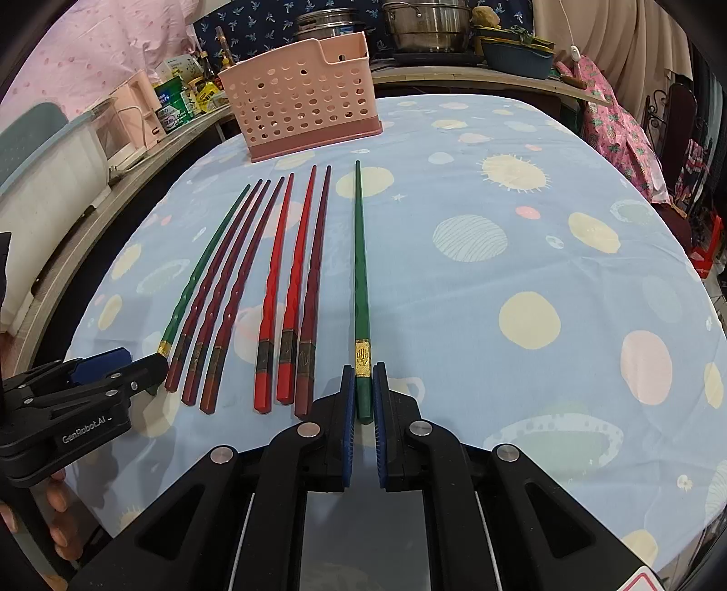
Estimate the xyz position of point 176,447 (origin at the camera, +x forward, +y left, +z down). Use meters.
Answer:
(0.120, 0.109, 0.082)

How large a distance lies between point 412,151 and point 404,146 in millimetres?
18

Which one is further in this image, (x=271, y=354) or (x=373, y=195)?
(x=373, y=195)

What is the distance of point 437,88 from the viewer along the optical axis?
0.543 m

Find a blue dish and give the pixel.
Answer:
(518, 57)

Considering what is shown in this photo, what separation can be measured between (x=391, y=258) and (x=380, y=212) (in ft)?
0.164

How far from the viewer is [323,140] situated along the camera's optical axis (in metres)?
0.314

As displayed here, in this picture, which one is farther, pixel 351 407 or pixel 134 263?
pixel 134 263

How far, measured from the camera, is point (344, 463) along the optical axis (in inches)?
2.72

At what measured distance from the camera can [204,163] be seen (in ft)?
1.338

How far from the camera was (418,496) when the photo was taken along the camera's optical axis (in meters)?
0.093

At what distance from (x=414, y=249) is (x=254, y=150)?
0.297 metres

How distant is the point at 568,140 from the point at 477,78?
390 mm

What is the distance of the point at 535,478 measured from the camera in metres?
0.053

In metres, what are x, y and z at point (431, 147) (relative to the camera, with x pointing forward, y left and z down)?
(0.259, -0.070, -0.168)

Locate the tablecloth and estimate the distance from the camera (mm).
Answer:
(545, 227), 165 mm

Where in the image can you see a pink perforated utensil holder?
(300, 104)

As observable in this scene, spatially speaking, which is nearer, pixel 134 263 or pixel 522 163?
pixel 522 163

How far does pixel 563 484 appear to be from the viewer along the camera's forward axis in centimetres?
7.9

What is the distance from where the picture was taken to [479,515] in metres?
0.045
